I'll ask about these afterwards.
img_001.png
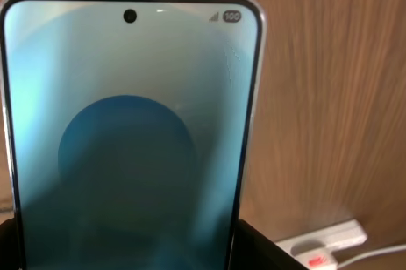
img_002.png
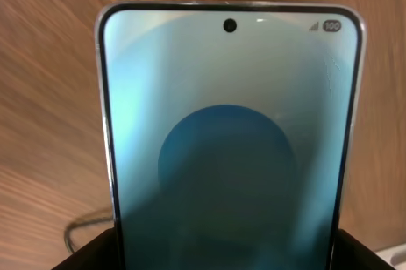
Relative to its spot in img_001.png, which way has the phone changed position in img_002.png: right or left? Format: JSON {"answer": "right"}
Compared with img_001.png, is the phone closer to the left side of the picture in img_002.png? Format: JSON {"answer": "no"}
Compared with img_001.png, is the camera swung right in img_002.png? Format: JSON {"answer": "no"}
